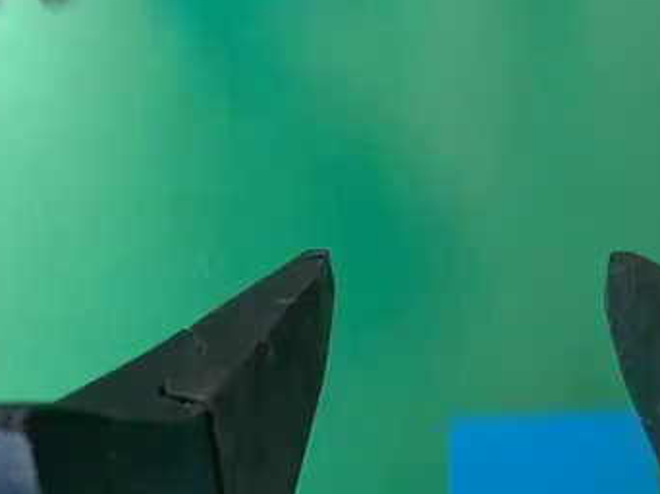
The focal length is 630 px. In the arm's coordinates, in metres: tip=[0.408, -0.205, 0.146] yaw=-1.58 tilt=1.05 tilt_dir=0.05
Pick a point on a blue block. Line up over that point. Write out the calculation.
Blue block: pixel (570, 460)
Where the gripper would land: (485, 441)
Gap right in the image ≈ 0.023 m
Gap up in the image ≈ -0.006 m
Image right, in the arm's axes = (cos(yaw), sin(yaw)) = (cos(-1.58), sin(-1.58)) = (-0.009, -1.000)
Image up, in the arm's axes = (-sin(yaw), cos(yaw)) = (1.000, -0.009)
Move = gap right × image right + gap up × image up = 0.023 × (-0.009, -1.000) + (-0.006) × (1.000, -0.009) = (-0.006, -0.023) m
New position = tip + move = (0.408, -0.205) + (-0.006, -0.023) = (0.402, -0.228) m
Length of the move = √((-0.006)² + (-0.023)²) = 0.024 m
Lined up before the move (within 0.02 m)? 0.024 ≥ 0.02, so no
